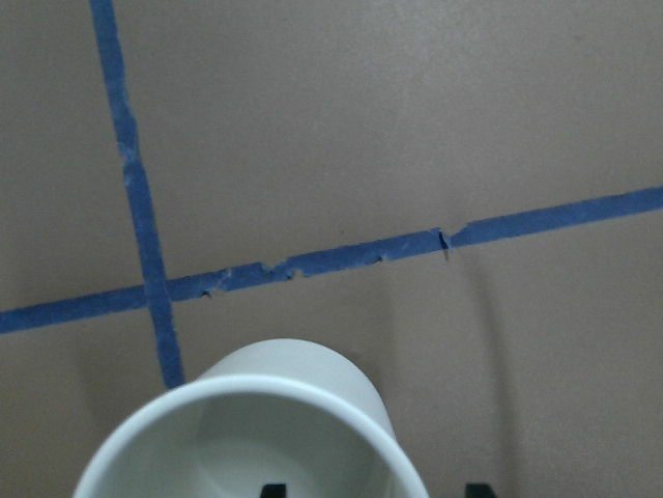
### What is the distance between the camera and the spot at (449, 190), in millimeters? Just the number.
206

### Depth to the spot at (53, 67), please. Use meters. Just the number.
0.209

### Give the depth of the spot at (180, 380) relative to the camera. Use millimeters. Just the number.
205

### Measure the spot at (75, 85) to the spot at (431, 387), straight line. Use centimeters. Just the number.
20.2

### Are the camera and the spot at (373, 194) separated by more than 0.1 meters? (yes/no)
Yes

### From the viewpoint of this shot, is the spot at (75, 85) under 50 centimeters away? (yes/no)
Yes

